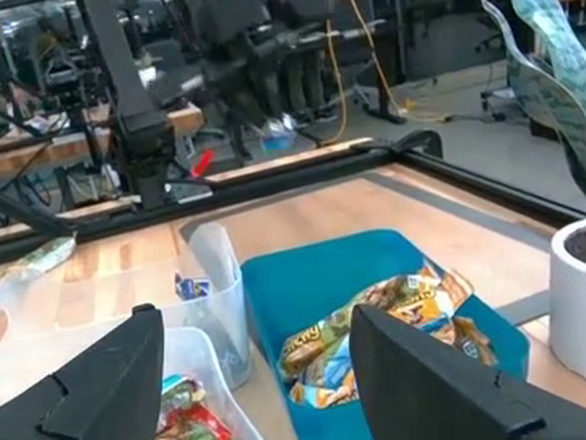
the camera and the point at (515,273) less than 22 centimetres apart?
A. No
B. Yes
A. No
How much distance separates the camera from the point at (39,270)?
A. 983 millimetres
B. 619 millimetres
B. 619 millimetres
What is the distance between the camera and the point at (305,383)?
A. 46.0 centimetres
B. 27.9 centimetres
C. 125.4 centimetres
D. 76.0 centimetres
B. 27.9 centimetres
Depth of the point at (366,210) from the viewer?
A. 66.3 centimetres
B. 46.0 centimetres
A. 66.3 centimetres
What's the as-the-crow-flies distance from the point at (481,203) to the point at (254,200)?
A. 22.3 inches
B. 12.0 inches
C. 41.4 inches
B. 12.0 inches
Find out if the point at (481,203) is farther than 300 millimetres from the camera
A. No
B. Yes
B. Yes
